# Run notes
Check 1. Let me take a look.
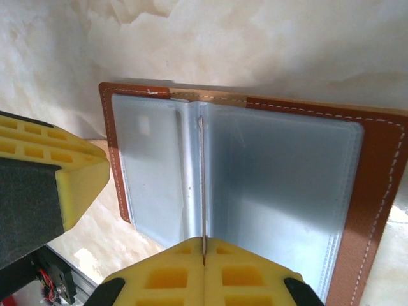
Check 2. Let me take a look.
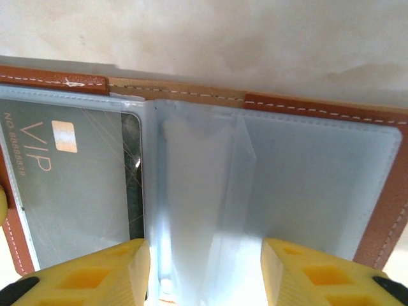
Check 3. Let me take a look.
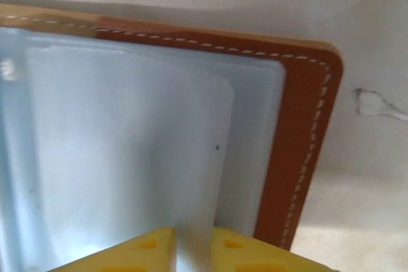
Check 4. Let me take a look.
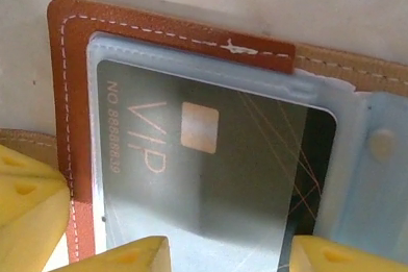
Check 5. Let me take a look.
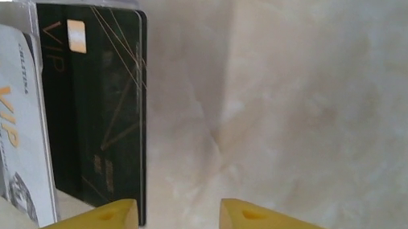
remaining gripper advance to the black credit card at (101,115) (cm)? ~3.5cm
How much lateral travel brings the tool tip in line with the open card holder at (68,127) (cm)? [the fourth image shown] Left: 4.2cm
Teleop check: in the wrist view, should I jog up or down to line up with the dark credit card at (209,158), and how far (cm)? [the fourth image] Up: 2.1cm
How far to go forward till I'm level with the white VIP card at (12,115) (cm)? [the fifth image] ~3.8cm
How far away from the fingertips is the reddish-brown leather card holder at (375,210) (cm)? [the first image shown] ~6.4cm
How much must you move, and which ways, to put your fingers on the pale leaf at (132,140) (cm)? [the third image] Left: 1.5cm, up: 3.0cm, forward: 0.5cm
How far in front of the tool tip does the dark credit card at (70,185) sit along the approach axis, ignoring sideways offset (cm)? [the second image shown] ~1.4cm
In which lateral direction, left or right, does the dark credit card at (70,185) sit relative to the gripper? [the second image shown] Left
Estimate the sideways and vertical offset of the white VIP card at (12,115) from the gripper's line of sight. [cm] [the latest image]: Left: 6.5cm, up: 1.2cm
